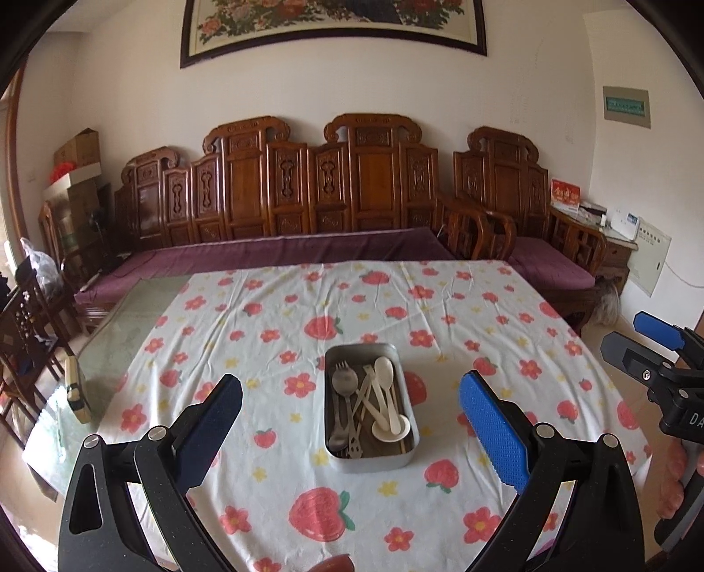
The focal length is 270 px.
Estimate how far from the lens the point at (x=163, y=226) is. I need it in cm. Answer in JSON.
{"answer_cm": 136.7}
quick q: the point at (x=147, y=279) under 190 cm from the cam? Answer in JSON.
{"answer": true}
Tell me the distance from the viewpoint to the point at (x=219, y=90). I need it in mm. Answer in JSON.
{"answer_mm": 1119}
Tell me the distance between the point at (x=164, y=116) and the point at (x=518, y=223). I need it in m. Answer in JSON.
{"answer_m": 2.290}
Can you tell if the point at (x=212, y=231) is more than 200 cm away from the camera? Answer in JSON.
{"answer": false}
